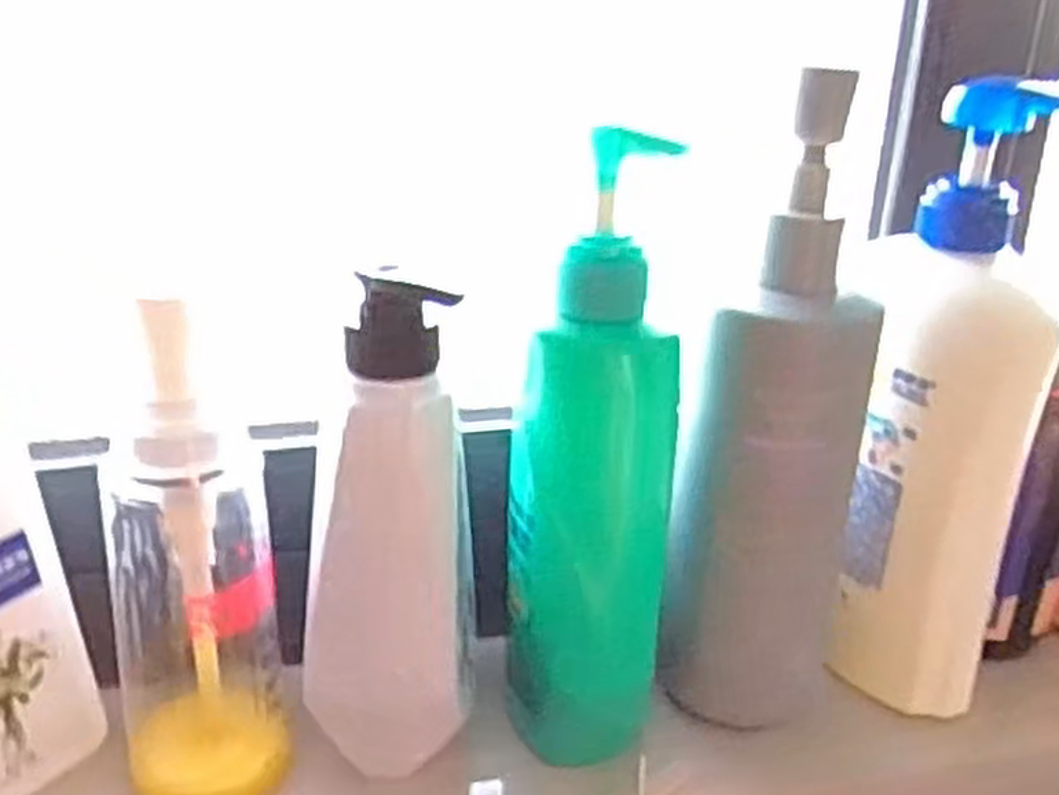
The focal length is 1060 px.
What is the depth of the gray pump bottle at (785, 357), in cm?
43.2
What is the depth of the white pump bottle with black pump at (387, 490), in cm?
39.9
